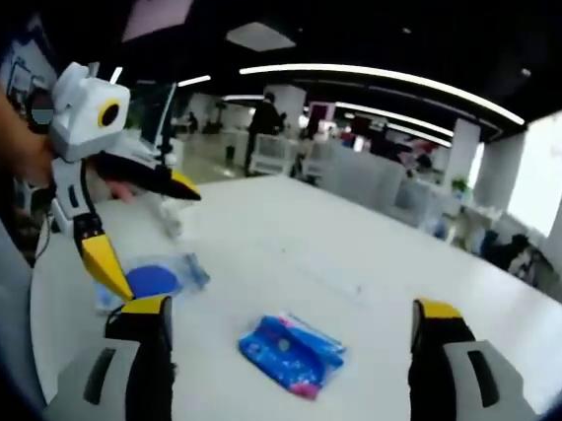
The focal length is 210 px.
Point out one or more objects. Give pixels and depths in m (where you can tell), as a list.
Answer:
- person (262,123): 3.369 m
- tissue pack (292,351): 0.238 m
- clear bag (153,280)

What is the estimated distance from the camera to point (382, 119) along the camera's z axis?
2826mm

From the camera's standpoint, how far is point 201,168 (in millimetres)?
3922

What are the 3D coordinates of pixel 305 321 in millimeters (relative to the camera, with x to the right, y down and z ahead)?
(38, 182, 307)

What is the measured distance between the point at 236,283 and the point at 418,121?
19.506ft

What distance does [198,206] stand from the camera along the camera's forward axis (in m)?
0.636

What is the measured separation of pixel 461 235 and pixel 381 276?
13.422 ft

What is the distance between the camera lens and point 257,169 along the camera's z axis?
8.976 feet

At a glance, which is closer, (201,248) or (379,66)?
(201,248)

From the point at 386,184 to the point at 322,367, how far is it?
1090mm

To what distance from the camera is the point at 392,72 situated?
2746 millimetres

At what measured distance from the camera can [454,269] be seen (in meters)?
0.504

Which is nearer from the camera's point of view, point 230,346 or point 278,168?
point 230,346

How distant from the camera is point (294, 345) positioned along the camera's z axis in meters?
0.241

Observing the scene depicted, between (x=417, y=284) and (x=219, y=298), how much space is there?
46.4 centimetres

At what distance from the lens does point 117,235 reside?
0.400 m

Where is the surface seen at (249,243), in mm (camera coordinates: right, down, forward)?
(-76, 79, 502)

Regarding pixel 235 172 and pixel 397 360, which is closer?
pixel 397 360
